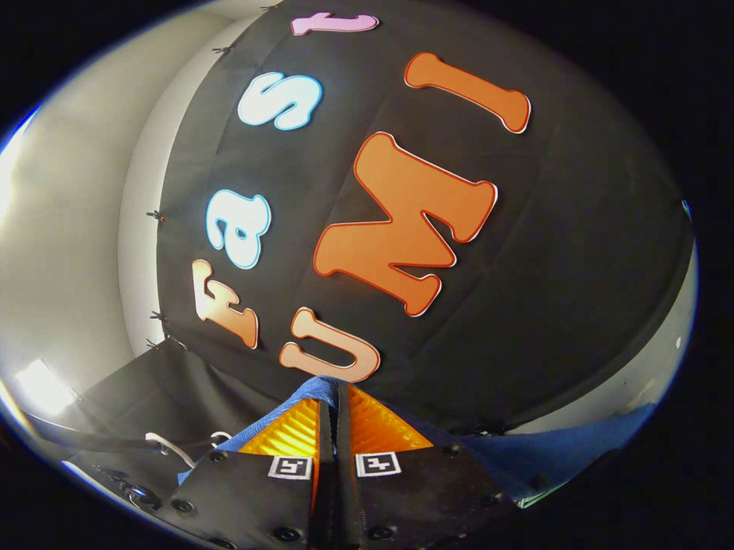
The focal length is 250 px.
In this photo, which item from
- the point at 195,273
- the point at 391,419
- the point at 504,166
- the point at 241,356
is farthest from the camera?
the point at 241,356

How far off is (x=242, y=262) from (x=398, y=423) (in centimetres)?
64.4

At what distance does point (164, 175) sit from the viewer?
0.584m

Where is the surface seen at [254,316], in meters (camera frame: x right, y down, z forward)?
(-0.333, 0.143, 0.675)

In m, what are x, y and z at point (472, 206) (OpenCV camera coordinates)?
(0.219, -0.155, 0.452)

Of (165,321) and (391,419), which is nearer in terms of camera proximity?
(391,419)

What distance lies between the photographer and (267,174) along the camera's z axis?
511mm

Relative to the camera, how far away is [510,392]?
2.126 feet

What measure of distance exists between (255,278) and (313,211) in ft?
0.898

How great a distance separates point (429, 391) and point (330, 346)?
35.8cm

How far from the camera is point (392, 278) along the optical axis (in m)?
0.528

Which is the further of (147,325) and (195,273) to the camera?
(147,325)

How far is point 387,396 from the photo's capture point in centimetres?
71.6

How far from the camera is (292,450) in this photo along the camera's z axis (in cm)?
6.6

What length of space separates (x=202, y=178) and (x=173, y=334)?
0.862 meters

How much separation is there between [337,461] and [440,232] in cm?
48.0

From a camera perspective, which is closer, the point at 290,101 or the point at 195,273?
the point at 290,101

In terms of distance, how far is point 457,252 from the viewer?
0.493m

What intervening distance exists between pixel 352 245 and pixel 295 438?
465 millimetres

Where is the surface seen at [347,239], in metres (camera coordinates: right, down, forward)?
(-0.040, -0.085, 0.514)

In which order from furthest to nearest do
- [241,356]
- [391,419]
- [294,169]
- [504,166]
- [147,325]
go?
[147,325] → [241,356] → [294,169] → [504,166] → [391,419]

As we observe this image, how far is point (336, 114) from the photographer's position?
0.431 meters

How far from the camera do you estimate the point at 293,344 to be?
675 mm
